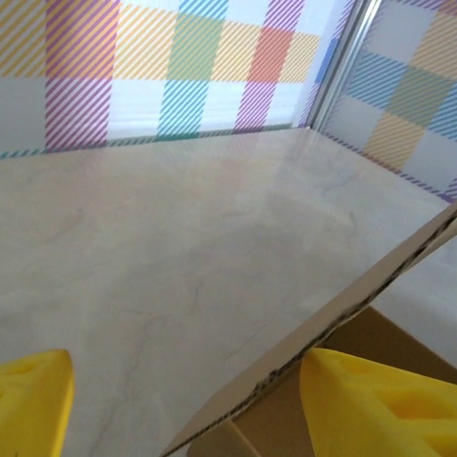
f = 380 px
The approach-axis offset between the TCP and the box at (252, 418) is 9.0 cm.
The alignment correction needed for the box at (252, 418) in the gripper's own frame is 4.3 cm right and 13.7 cm down.
